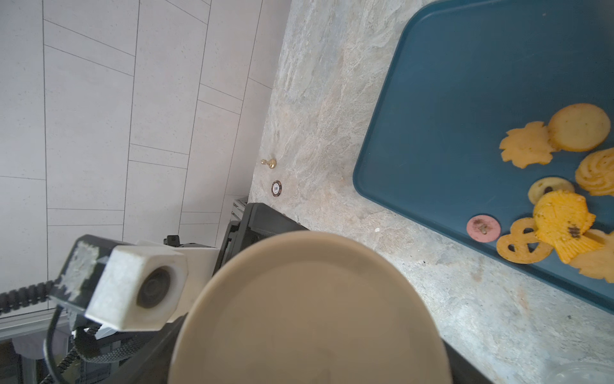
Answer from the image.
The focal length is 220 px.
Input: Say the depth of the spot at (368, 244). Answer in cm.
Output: 38
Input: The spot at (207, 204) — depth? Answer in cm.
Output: 68
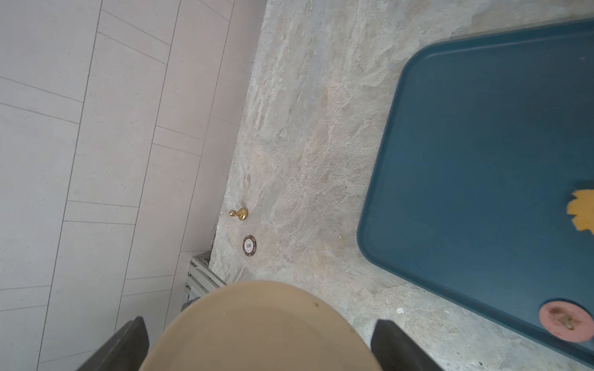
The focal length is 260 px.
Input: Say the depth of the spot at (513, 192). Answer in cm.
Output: 29
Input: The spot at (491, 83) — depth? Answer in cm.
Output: 32
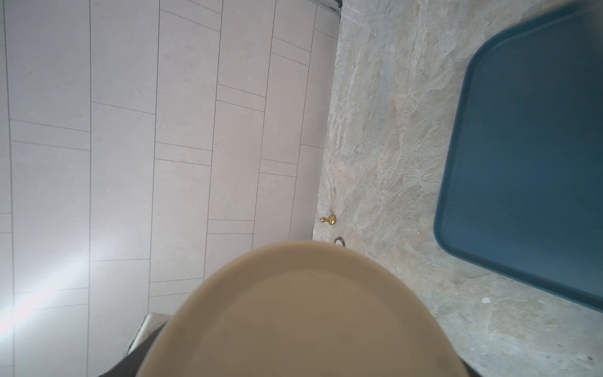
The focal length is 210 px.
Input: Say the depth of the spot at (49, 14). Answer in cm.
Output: 41
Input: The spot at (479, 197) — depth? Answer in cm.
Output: 28
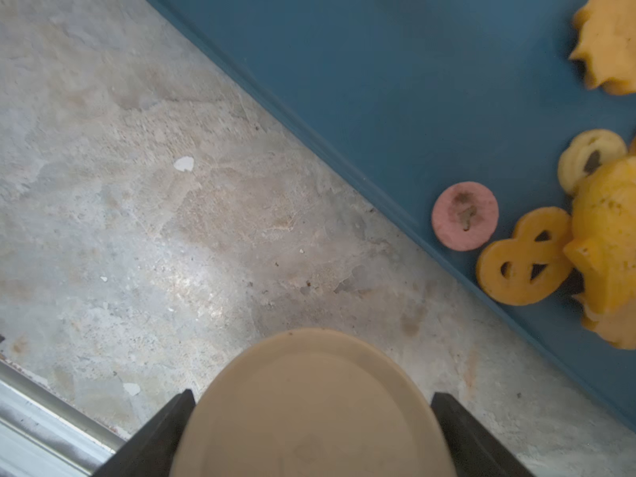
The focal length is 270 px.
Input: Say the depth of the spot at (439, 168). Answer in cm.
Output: 13
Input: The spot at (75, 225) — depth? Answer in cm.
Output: 13
